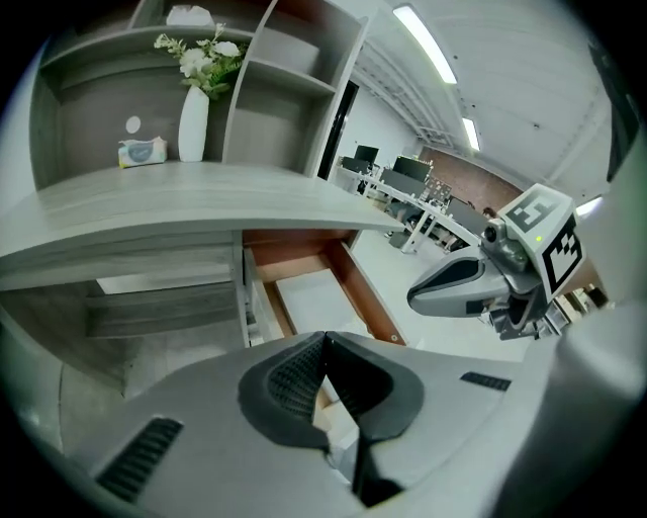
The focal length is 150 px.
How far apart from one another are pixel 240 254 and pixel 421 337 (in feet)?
4.557

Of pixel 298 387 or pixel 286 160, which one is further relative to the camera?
pixel 286 160

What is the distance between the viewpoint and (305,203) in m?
0.199

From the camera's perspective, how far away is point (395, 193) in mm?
2111

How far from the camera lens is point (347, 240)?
0.308m

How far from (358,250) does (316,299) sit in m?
1.629

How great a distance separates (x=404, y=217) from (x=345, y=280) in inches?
102.08

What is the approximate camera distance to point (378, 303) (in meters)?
0.254

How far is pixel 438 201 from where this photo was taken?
1.824 metres

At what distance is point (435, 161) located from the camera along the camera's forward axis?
12.028 ft

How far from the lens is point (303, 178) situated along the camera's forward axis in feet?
1.276

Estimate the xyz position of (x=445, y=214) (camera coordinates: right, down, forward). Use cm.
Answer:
(152.6, -57.0, 160.0)

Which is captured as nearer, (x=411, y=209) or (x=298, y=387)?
(x=298, y=387)

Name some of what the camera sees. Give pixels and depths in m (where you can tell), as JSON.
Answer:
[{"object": "drawer", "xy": [363, 296], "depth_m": 0.279}, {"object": "tissue pack", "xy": [141, 152]}]

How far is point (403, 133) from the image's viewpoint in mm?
3273

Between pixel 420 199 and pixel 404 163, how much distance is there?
0.672m

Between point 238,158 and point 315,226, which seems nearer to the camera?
point 315,226

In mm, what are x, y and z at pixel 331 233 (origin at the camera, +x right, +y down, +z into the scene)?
(11, -48, 272)
